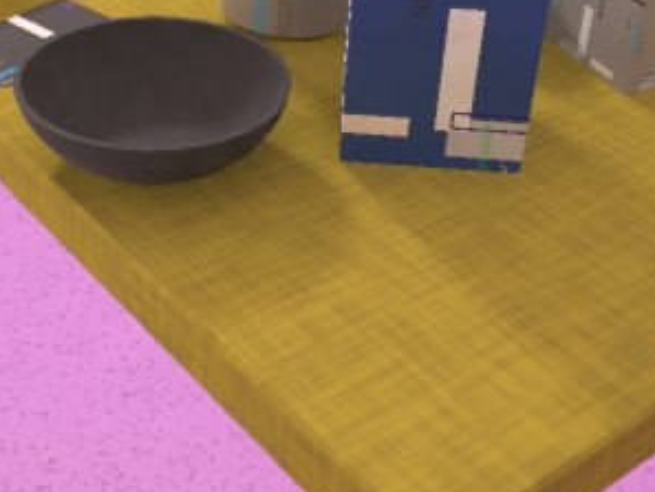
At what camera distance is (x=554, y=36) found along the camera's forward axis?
634 mm

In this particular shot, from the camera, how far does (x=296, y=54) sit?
0.610 m

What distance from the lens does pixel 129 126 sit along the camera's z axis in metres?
0.536

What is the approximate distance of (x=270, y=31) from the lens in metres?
0.611

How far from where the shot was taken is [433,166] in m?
0.531

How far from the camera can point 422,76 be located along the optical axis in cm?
50.4
